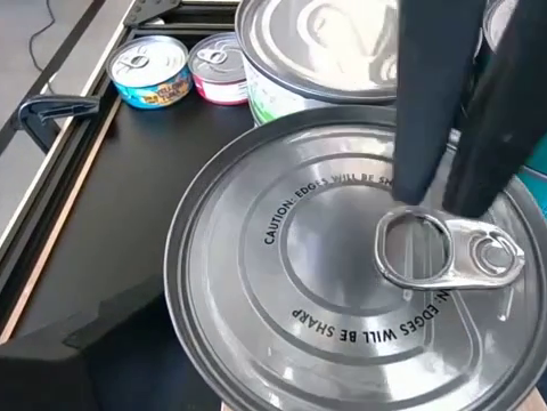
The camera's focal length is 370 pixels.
To centre the silver pull-tab lid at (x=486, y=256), which direction would be counterproductive to pan, left or right? left
Of right or left, which half of the picture contains the silver pull-tab lid? right
